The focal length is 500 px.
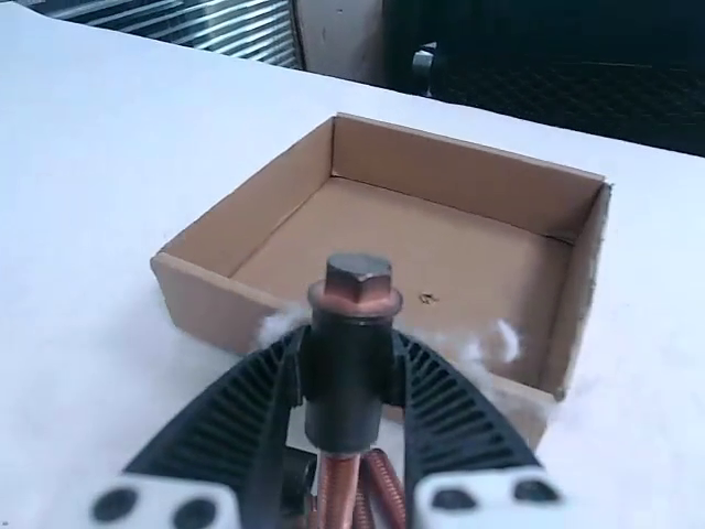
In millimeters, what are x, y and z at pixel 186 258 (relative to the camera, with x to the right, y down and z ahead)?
(-74, -3, 209)

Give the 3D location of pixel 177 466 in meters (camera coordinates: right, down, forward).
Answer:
(-0.030, 0.033, 0.082)

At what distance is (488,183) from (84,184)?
0.802 ft

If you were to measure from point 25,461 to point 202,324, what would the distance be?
0.076 meters

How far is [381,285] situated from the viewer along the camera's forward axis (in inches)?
4.51

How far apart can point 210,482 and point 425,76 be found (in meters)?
0.731

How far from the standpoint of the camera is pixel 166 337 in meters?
0.219

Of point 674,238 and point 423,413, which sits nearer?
point 423,413

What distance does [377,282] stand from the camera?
0.371 ft

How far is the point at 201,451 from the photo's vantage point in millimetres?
86

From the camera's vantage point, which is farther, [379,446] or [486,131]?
[486,131]

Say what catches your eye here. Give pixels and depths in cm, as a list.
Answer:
- box (468, 185): 27.5 cm
- copper bolt (355, 289): 11.2 cm
- black sleeve (344, 380): 11.8 cm

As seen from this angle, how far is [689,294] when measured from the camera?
0.247 metres

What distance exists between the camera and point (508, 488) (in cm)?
7.6

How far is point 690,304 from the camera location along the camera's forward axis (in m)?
0.241

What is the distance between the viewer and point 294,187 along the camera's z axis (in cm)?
27.4

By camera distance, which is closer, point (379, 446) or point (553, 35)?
point (379, 446)

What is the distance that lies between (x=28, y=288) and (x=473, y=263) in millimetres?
219
